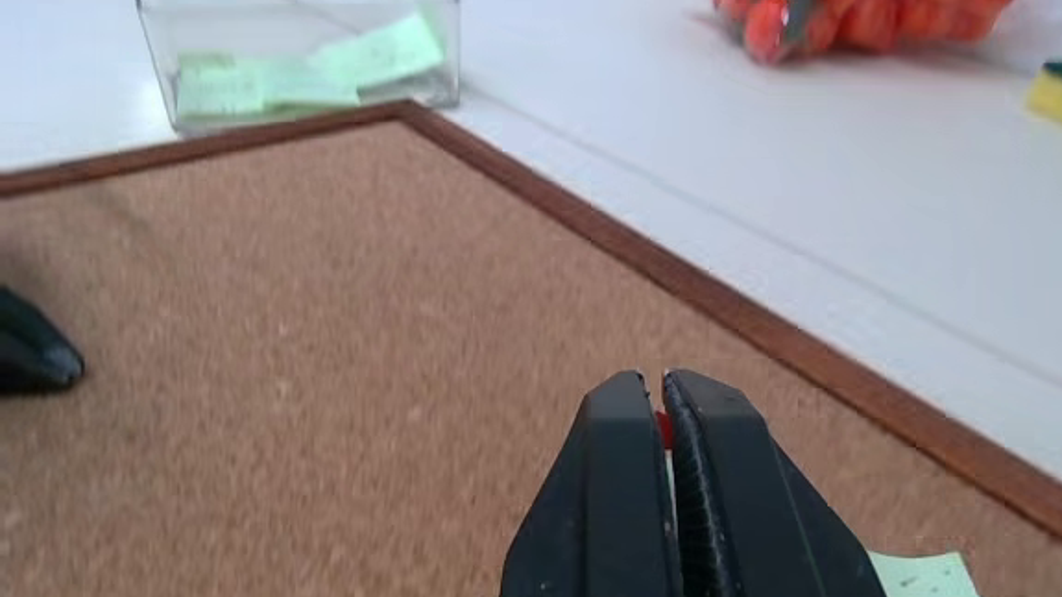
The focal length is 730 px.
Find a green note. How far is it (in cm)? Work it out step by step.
Location: (383, 56)
Endpoints: (326, 75), (436, 36)
Span in pixels = sqrt((436 - 326)**2 + (75 - 36)**2) = 117 px
Physical span ~ 6.0 cm
Depth = focal length * physical span / span in pixels = 730 * 6.0 / 117 = 37.4 cm
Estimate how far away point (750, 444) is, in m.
0.076
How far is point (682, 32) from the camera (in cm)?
55.0
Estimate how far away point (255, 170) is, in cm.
28.1
